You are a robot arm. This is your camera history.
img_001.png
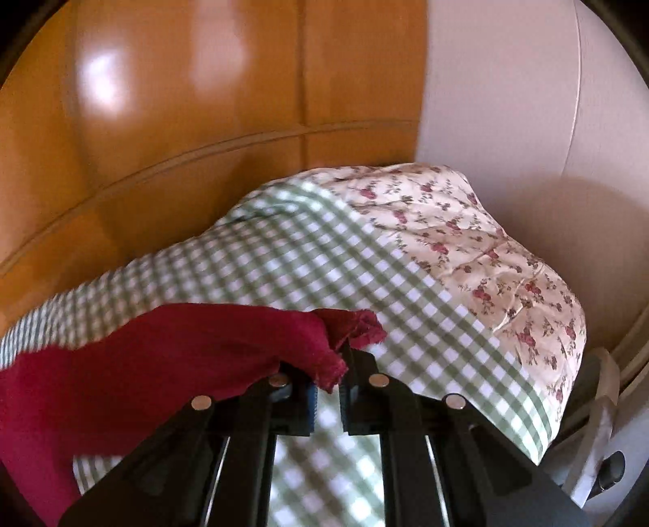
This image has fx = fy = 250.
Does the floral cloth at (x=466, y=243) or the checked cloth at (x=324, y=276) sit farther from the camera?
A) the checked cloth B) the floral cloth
B
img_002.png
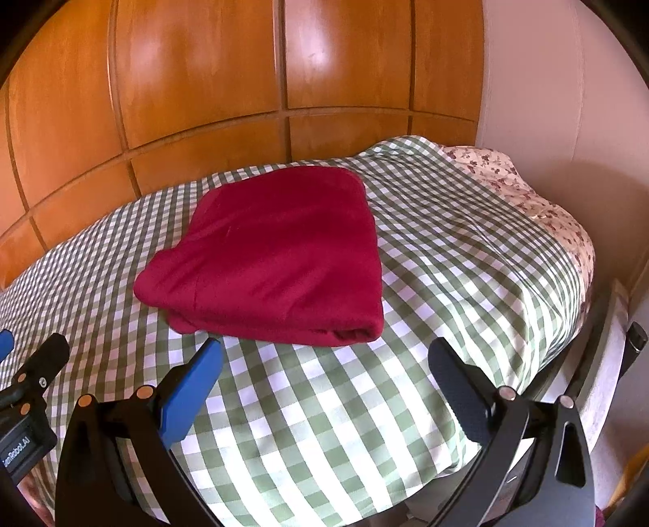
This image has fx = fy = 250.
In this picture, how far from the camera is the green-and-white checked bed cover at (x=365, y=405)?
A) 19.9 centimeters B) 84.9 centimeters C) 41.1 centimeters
A
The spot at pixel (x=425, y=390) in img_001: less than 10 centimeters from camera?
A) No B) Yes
A
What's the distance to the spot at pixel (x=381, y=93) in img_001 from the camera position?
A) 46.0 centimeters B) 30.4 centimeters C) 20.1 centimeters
A
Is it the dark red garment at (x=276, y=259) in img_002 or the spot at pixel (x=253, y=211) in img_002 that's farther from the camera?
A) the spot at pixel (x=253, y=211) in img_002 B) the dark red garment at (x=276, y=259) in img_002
A
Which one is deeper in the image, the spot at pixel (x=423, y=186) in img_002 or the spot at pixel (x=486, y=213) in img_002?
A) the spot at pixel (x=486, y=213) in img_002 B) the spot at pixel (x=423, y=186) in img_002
B
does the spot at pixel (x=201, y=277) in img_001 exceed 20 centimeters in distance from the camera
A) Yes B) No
A
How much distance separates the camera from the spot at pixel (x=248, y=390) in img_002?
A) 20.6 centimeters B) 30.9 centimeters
A
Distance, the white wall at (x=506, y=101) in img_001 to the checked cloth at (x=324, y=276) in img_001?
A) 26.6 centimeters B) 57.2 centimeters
B
